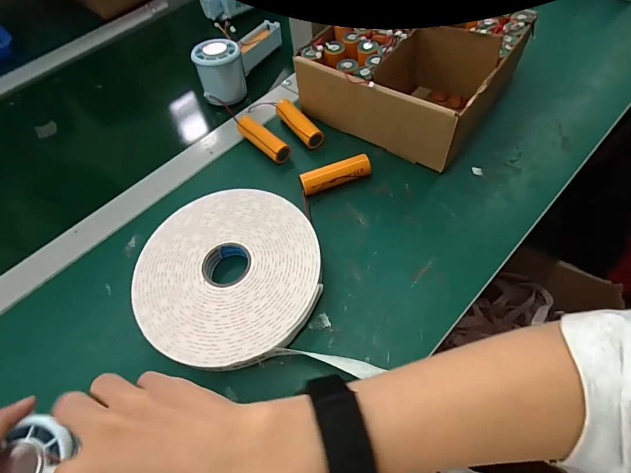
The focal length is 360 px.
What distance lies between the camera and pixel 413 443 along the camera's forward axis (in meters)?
0.165

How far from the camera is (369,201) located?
14.41 inches

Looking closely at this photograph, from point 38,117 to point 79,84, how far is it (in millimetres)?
87

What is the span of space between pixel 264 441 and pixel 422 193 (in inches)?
10.70

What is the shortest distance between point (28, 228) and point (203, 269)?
3.222 ft

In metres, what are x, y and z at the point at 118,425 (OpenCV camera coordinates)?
(-0.091, 0.087, 0.168)

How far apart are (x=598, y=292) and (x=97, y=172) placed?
117.3 centimetres

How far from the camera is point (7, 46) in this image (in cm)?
56.2

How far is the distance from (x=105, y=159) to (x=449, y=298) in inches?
34.25

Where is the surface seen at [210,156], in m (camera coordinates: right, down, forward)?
(-0.120, -0.092, 0.418)

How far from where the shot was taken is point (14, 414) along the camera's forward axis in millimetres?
222

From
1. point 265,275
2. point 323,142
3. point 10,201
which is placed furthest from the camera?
point 10,201

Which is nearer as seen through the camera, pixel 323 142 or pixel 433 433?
pixel 433 433

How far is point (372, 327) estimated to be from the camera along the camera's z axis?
29.8 cm

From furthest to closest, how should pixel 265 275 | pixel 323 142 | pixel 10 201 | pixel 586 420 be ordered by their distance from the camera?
pixel 10 201 > pixel 323 142 > pixel 265 275 > pixel 586 420

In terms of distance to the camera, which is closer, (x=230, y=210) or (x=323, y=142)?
(x=230, y=210)

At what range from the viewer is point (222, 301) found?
0.982 feet

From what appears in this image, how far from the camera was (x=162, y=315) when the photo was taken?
0.972 feet

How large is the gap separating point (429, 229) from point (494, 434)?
20.1cm

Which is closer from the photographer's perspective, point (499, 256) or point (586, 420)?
point (586, 420)

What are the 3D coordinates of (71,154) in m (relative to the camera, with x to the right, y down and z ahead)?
(-0.542, -0.183, 0.811)

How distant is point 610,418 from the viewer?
0.518 ft

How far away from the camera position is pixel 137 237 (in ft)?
1.214
